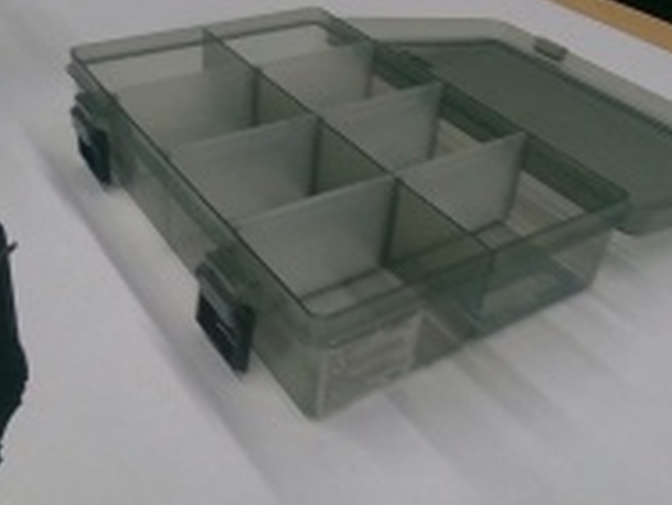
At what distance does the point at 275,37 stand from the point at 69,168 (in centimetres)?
12.1

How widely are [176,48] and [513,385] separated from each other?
0.210 metres

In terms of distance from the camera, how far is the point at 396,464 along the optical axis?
22.1 centimetres

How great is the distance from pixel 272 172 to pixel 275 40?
4.26 inches

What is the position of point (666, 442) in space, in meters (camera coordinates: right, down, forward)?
(0.098, 0.056, 0.236)

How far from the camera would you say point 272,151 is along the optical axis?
28.9cm

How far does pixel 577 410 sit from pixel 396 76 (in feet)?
0.570

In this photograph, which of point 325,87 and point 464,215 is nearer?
point 464,215

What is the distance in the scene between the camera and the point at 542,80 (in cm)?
42.1

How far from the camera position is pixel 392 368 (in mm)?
238

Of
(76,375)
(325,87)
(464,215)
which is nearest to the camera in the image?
(76,375)

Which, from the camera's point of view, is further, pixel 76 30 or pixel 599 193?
pixel 76 30

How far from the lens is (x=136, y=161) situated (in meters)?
0.286

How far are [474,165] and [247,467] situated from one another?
137mm

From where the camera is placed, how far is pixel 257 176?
0.292 metres

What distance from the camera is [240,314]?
224 mm

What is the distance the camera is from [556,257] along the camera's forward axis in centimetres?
25.2

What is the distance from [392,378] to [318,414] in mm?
28

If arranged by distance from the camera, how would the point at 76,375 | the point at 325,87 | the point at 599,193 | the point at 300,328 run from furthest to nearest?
the point at 325,87, the point at 599,193, the point at 76,375, the point at 300,328

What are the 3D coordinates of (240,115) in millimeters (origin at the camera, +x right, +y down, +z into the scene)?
(-42, -60, 332)

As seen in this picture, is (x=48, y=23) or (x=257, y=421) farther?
(x=48, y=23)

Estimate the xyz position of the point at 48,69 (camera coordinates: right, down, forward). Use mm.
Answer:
(-150, -96, 393)

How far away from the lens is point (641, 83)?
44.3 centimetres
